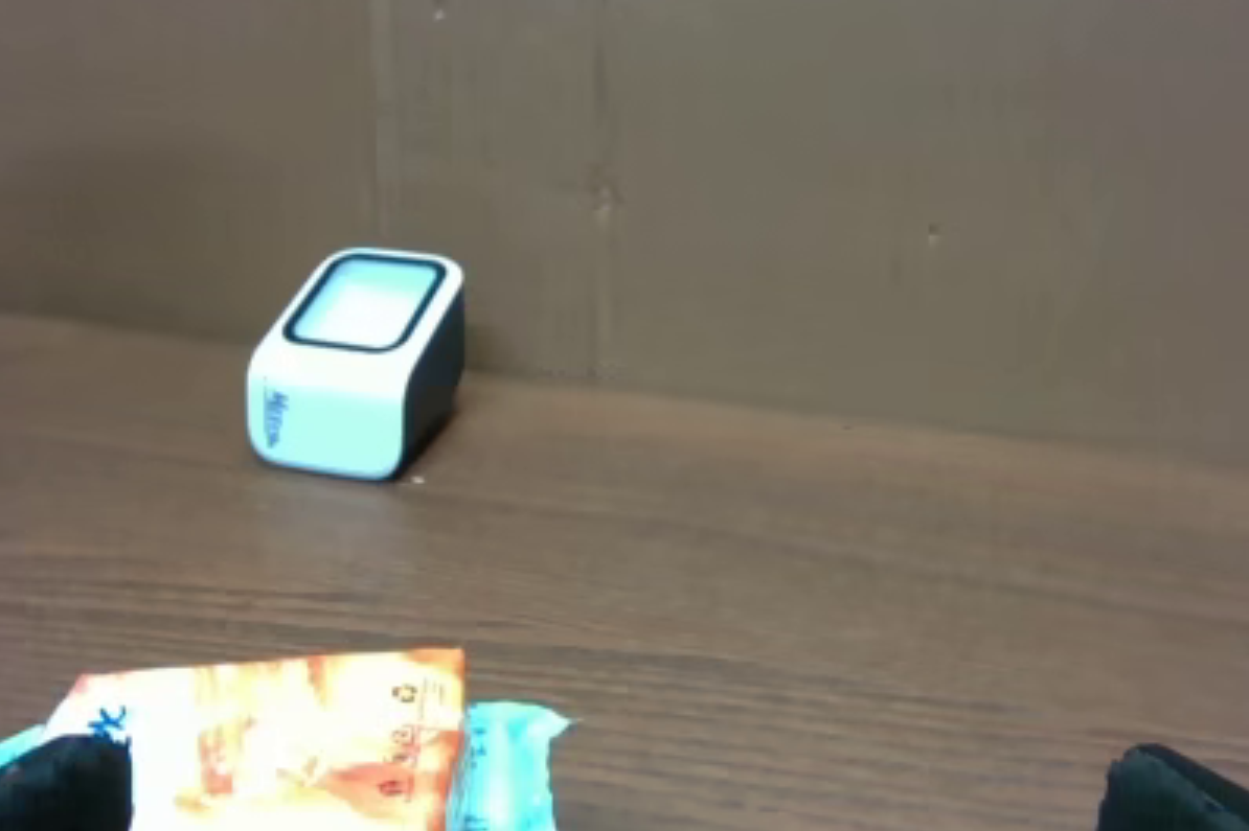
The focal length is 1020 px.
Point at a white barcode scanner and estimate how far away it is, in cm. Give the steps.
Location: (359, 359)
Edge pixels: (252, 363), (462, 363)
Span in the image = 462 − 252 = 210 px
Real span ≈ 11.4 cm
Depth = focal length × real span ÷ span in the image = 1020 × 11.4 ÷ 210 = 55.4 cm
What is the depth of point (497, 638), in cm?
41.6
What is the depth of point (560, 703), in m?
0.381
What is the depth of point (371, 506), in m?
0.511
